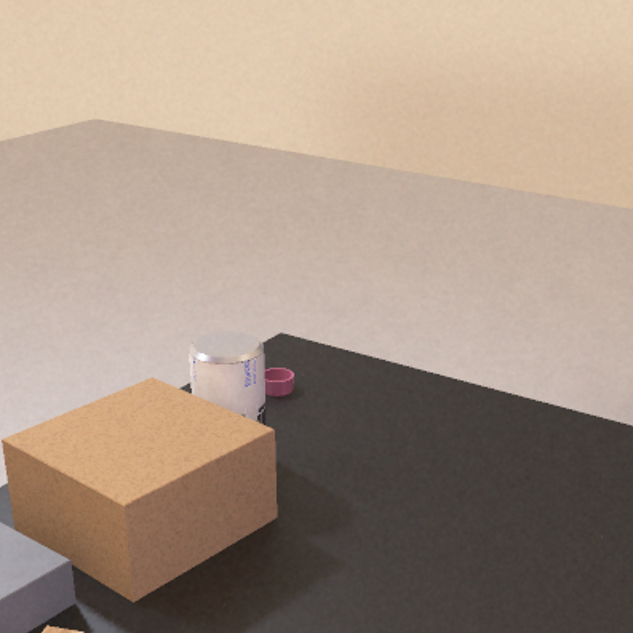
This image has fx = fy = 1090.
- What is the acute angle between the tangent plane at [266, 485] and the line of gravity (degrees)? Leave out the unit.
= 0
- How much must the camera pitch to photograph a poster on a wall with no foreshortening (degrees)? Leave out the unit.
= 22
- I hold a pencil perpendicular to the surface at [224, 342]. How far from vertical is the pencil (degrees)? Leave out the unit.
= 0
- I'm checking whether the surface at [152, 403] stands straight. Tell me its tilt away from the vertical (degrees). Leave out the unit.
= 90
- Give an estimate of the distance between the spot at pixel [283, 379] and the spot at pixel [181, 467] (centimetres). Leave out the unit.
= 34.7
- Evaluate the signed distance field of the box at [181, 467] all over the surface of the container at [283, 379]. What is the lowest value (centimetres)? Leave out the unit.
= 16.7
